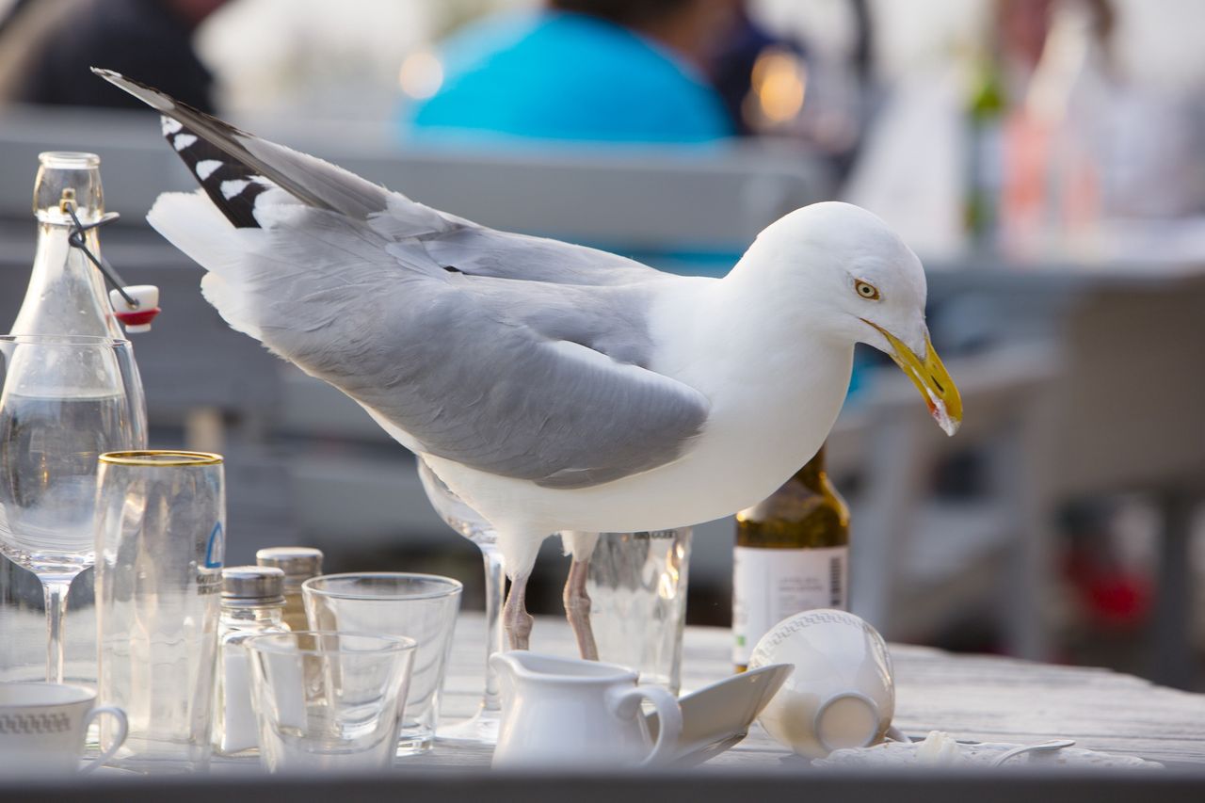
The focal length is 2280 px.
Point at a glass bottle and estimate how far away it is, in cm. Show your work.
Pixel: (788, 557)
Endpoints: (738, 670), (822, 446)
Size in pixels = √((822 - 738)² + (670 - 446)²) = 239 px
Real size ≈ 14.2 cm
Depth = focal length × real size / size in pixels = 2280 × 14.2 / 239 = 135.5 cm
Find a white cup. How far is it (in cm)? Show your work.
Pixel: (828, 682)
Endpoints: (812, 610), (842, 746)
Size in pixels = √((842 - 812)² + (746 - 610)²) = 139 px
Real size ≈ 7.5 cm
Depth = focal length × real size / size in pixels = 2280 × 7.5 / 139 = 123.0 cm
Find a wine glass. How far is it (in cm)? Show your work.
Pixel: (493, 602)
Endpoints: (421, 459), (493, 742)
Size in pixels = √((493 - 421)² + (742 - 459)²) = 292 px
Real size ≈ 17.0 cm
Depth = focal length × real size / size in pixels = 2280 × 17.0 / 292 = 132.7 cm
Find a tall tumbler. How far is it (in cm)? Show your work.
Pixel: (159, 601)
Endpoints: (159, 451), (162, 769)
Size in pixels = √((162 - 159)² + (769 - 451)²) = 318 px
Real size ≈ 15.9 cm
Depth = focal length × real size / size in pixels = 2280 × 15.9 / 318 = 114.0 cm
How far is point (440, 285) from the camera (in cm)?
119.4
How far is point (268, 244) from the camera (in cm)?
120.0
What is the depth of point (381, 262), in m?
1.21
